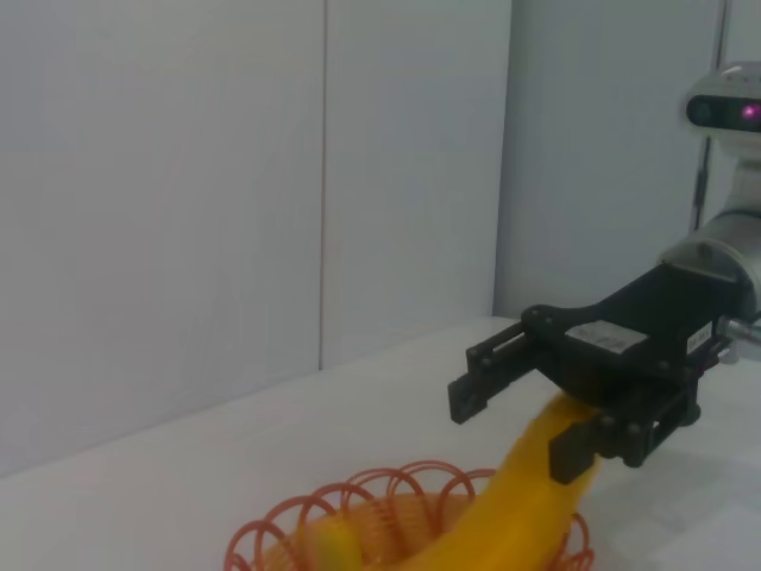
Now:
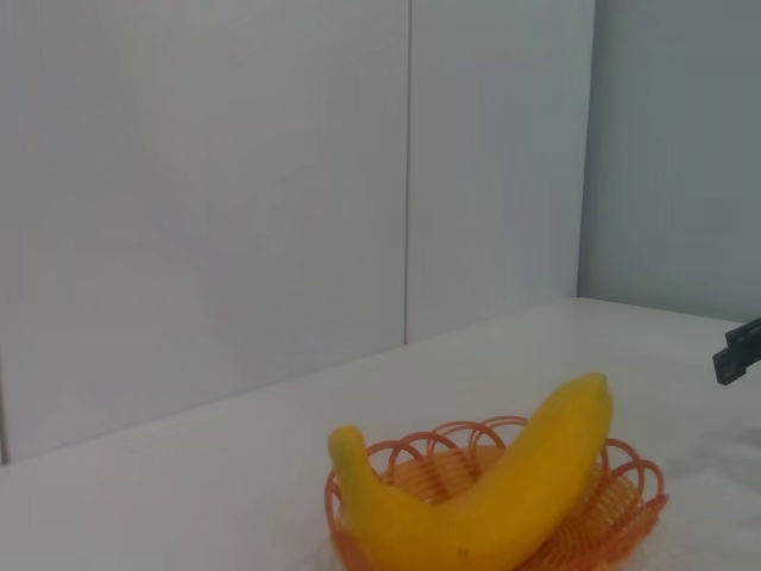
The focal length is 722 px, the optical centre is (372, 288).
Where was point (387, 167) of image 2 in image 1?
[300, 185]
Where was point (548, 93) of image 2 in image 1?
[465, 112]
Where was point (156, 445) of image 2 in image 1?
[38, 496]
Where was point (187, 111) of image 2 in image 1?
[76, 123]
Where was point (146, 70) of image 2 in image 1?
[29, 77]
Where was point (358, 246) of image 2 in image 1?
[270, 269]
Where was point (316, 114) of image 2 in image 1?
[224, 129]
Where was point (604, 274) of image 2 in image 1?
[519, 293]
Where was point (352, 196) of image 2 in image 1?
[263, 216]
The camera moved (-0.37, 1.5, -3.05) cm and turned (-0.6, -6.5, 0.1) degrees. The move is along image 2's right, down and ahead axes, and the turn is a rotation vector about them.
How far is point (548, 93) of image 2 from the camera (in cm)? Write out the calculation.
Match in image 1: (465, 112)
Lens distortion: small
Corrected for the turn = (465, 112) rotated by (0.6, 6.5, -0.1) degrees = (550, 100)
Parallax in y = 100 - 93 = 7 px, too small to triangulate
Depth: about 84.0 cm
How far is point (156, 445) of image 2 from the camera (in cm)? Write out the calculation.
Match in image 1: (38, 496)
Lens distortion: small
Corrected for the turn = (38, 496) rotated by (0.6, 6.5, -0.1) degrees = (134, 479)
Parallax in y = 479 - 445 = 34 px
Pixels from centre = 479 - 288 = 191 px
Depth = (focal length * move down - pixels from centre * move ahead) / parallax = (722 * 1.5 - 191 * (-3.05)) / 34 = (1083 - (-582.55)) / 34 = 1665.55 / 34 = 49.0 cm
